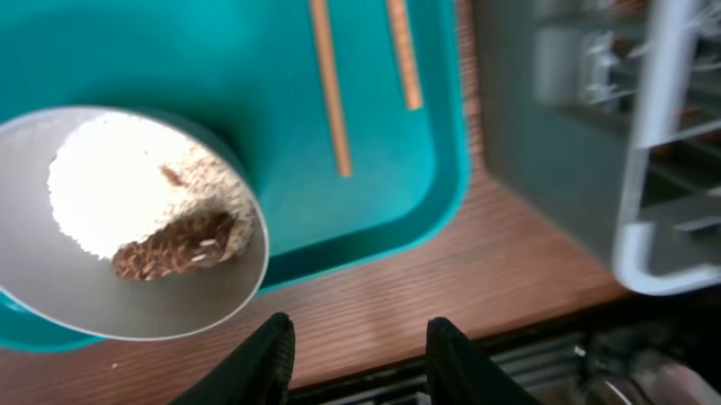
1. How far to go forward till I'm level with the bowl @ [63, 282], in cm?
7.2
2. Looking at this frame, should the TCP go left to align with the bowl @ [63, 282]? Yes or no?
Yes.
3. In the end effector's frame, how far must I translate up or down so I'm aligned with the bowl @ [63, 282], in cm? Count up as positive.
-4.2
